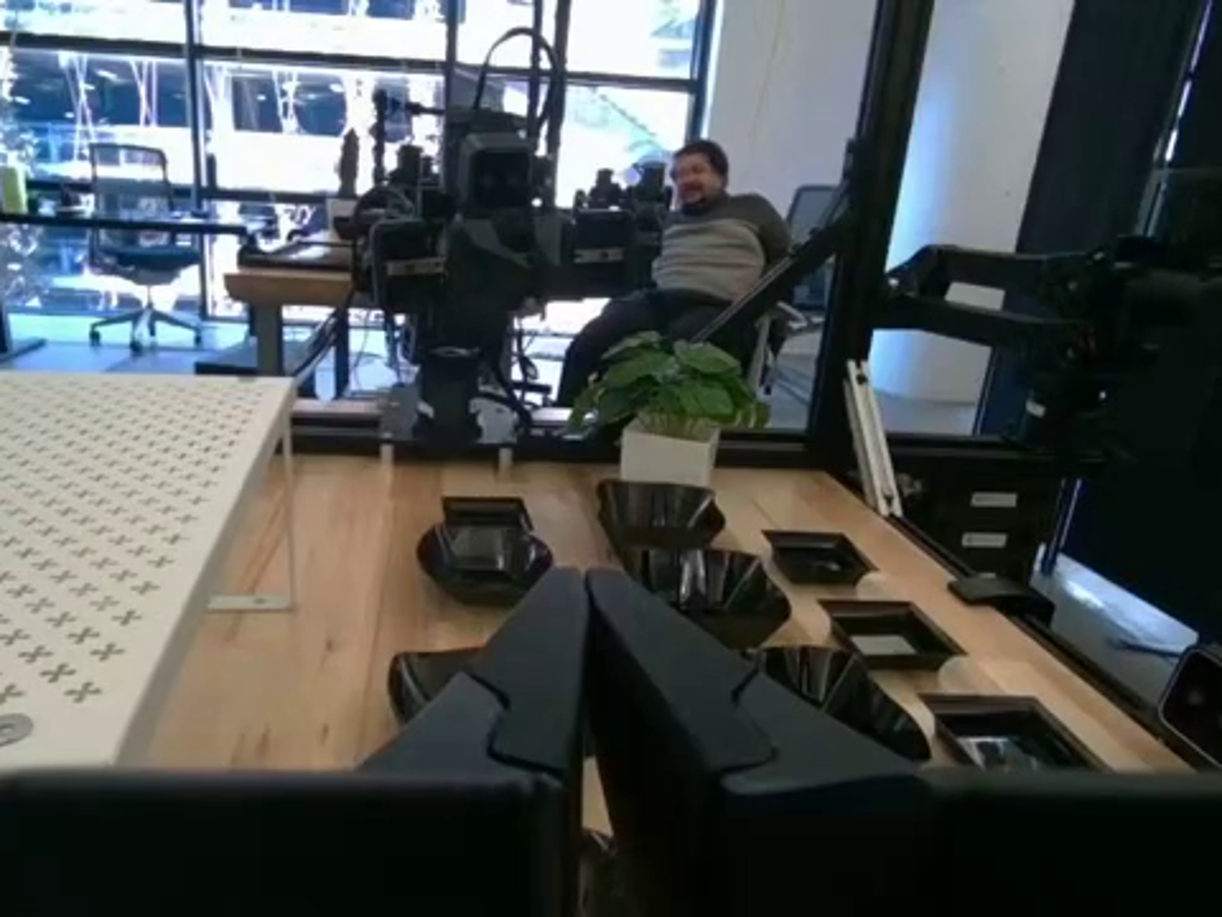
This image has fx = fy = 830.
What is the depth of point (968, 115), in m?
3.585
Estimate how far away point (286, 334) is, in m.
2.309
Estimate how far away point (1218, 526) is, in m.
2.287
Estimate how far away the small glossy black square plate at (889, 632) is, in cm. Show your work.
Actual size: about 6.5 cm
Edge pixels: (832, 633), (947, 637)
Size in pixels = sqrt((947 - 832)^2 + (637 - 633)^2) = 115 px
Distance = focal length * actual size / size in pixels = 830 * 6.5 / 115 = 46.9 cm
